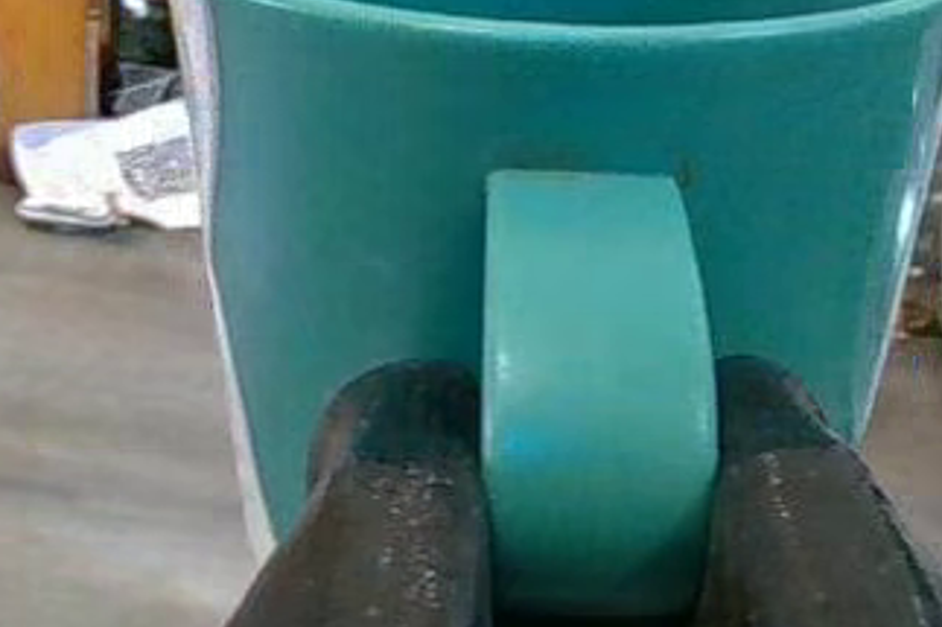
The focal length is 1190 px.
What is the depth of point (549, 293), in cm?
8.1
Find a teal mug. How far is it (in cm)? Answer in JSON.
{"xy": [587, 138], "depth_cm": 9.1}
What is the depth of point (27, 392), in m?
0.372
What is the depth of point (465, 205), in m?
0.096
